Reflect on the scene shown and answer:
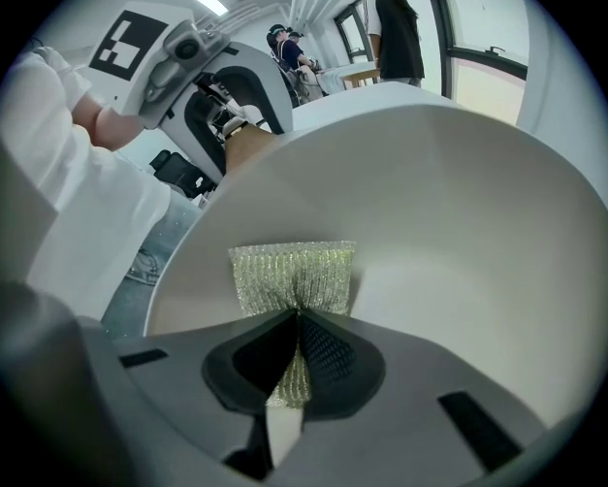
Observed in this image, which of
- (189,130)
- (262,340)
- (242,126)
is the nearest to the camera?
(262,340)

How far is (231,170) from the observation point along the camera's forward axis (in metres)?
0.11

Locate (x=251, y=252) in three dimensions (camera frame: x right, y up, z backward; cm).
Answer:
(-4.4, -0.8, -11.9)

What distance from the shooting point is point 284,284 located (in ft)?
0.40

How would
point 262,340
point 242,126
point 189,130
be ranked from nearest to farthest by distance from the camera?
point 262,340 < point 189,130 < point 242,126

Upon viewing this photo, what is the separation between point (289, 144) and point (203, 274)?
11.7 cm

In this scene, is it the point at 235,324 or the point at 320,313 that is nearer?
the point at 235,324

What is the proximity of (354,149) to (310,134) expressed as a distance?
0.03 meters

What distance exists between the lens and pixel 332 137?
3.56 inches

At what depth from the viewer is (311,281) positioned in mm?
123

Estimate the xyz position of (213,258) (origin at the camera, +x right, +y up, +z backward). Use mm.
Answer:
(-68, -12, -100)

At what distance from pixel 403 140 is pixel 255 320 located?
0.538 feet

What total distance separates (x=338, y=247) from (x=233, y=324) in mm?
98

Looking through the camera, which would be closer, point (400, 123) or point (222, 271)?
point (400, 123)

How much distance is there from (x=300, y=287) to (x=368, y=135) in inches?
5.15

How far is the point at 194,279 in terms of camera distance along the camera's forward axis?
3.64 inches

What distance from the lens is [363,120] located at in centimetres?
7.9

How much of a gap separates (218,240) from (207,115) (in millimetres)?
124

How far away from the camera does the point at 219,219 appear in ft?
0.32

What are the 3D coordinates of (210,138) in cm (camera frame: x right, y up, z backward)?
(-8.7, 9.9, -10.5)

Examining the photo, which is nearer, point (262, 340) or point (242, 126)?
point (262, 340)

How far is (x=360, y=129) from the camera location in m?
0.08

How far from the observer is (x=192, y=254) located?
0.294 ft
